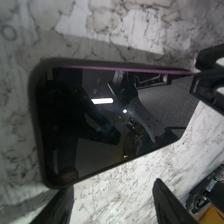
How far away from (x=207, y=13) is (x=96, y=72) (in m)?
0.122

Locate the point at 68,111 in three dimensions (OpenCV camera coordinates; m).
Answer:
(-0.025, 0.000, 0.074)

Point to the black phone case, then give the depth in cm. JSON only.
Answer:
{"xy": [34, 119], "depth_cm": 6.7}

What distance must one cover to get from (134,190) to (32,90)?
0.493 ft

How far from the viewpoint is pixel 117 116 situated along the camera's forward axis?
0.094 m

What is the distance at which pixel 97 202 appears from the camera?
0.119 metres

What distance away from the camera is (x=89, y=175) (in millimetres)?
98

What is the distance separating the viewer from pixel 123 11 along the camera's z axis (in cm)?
7.4

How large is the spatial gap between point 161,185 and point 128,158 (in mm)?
40

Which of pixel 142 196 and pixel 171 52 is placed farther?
pixel 142 196

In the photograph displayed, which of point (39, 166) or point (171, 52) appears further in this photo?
point (171, 52)

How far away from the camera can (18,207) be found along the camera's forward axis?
7.8cm

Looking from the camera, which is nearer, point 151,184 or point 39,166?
point 39,166

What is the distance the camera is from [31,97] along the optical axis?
6.3 cm

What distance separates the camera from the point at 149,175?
0.158 meters

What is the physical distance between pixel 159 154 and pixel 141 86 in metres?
0.096

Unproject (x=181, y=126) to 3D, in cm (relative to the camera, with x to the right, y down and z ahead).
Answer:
(8.4, 1.7, 15.1)

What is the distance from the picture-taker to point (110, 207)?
0.442 ft
